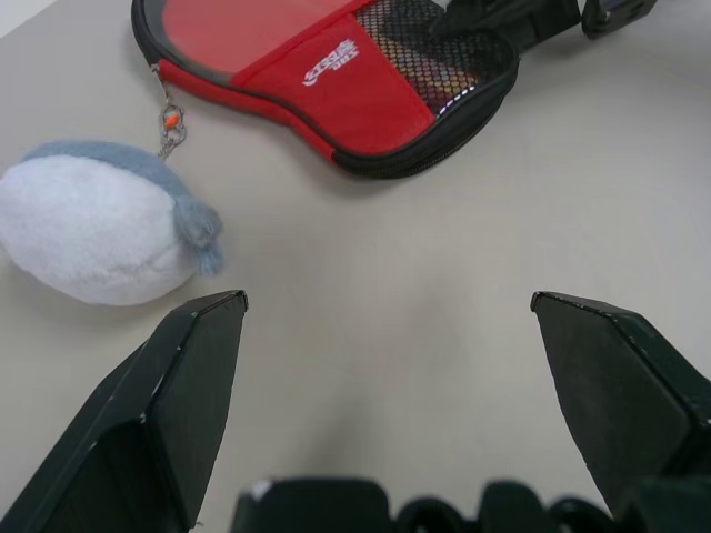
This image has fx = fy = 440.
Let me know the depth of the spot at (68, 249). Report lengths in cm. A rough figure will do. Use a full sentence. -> Looking through the camera, the spot at (68, 249) is about 15 cm away.
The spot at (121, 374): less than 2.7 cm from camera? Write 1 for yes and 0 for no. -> 0
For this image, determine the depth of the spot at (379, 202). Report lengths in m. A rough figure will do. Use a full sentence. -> The distance between the lens and the spot at (379, 202) is 0.21 m.
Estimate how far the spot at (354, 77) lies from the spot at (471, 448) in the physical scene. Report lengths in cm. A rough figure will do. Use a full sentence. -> The segment joining the spot at (471, 448) and the spot at (354, 77) has a length of 18 cm.
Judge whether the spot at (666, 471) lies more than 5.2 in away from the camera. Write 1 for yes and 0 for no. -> 0
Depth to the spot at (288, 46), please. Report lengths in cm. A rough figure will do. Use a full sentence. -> From the viewpoint of this photo, the spot at (288, 46) is 24 cm away.
